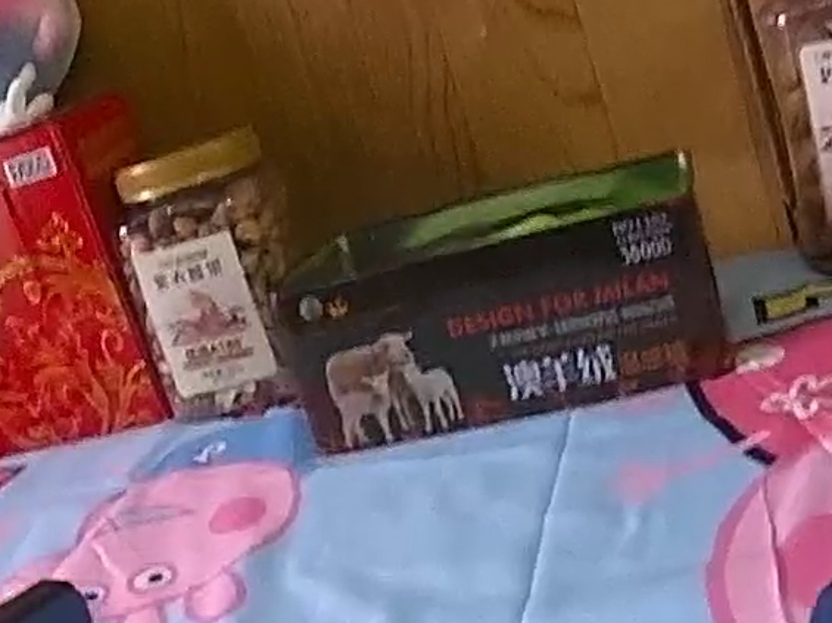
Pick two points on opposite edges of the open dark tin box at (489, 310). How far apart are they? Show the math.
True size ≈ 19.6 cm
Edges: (285, 358), (709, 260)
Apparent size = sqrt((709 - 285)^2 + (358 - 260)^2) = 435 px
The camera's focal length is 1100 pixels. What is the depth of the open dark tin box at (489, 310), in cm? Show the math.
Distance from the camera = focal length * true size / apparent size = 1100 * 19.6 / 435 = 49.6 cm
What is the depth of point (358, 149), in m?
0.699
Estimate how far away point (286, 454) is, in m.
0.531
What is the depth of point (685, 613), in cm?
32.1
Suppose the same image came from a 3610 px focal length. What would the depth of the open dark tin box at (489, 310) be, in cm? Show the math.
Distance from the camera = focal length * true size / apparent size = 3610 * 19.6 / 435 = 162.7 cm
